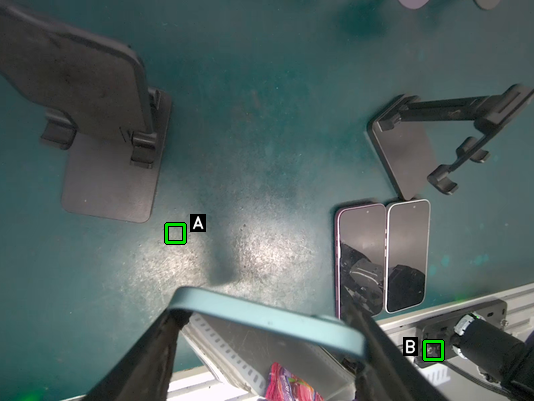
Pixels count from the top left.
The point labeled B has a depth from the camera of 36 cm.
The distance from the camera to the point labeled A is 23 cm.
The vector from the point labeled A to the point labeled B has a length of 42 cm.
